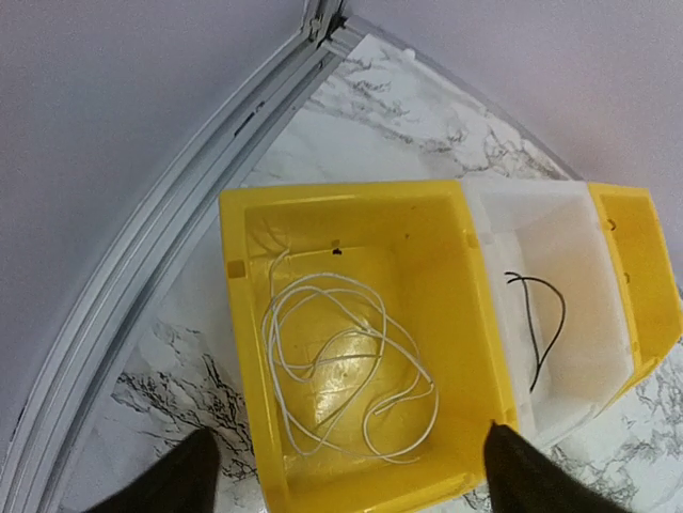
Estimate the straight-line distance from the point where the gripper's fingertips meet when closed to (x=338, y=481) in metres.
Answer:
0.125

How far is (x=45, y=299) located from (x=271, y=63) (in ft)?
0.923

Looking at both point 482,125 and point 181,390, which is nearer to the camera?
point 181,390

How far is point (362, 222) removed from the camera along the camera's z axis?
19.1cm

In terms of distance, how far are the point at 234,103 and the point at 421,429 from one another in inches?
11.63

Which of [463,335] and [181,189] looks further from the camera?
[181,189]

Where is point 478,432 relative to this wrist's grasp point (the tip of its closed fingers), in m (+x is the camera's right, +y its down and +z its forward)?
(0.068, 0.036, 0.076)

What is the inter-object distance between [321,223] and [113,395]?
0.161m

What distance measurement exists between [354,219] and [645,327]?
1.010 feet

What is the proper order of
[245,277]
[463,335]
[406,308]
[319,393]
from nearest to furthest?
[245,277] < [463,335] < [319,393] < [406,308]

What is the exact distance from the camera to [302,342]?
21.0cm

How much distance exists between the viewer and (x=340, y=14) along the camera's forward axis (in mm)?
323

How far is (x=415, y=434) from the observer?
0.701 feet

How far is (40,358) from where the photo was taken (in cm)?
18.1

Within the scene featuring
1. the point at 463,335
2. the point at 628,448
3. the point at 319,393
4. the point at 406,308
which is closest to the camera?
the point at 463,335

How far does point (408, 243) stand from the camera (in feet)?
0.723

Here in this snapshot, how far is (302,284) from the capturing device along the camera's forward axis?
219mm

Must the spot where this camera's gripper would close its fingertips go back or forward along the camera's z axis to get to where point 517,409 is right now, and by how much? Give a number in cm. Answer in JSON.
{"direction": "forward", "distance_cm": 6.2}

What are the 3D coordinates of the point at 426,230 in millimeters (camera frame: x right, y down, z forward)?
(44, -19, 199)

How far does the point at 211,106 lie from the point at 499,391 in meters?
0.291

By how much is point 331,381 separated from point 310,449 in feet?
0.146

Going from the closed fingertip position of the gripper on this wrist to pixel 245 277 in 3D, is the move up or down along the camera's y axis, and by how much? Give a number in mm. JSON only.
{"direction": "up", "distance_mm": 48}

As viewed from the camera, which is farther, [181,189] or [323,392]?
[181,189]

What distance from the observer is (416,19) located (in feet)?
0.995

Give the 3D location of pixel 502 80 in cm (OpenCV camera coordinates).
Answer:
(15.9, -18.9, 31.6)

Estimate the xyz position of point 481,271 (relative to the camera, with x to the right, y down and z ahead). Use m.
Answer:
(0.066, 0.004, 0.169)

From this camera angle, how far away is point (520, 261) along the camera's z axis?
273mm
